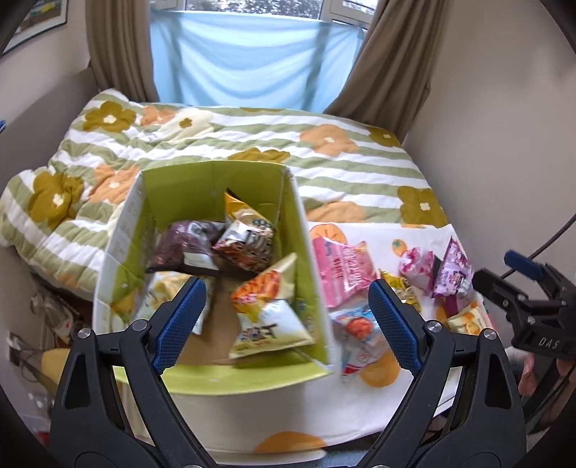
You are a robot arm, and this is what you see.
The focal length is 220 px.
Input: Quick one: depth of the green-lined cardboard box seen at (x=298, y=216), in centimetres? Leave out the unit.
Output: 29.6
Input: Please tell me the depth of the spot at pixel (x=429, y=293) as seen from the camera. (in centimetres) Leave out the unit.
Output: 37.5
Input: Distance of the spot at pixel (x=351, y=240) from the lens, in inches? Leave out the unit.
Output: 17.2
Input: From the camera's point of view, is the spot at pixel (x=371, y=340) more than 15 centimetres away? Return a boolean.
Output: true
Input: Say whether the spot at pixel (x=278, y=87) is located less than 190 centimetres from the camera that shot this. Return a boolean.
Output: true
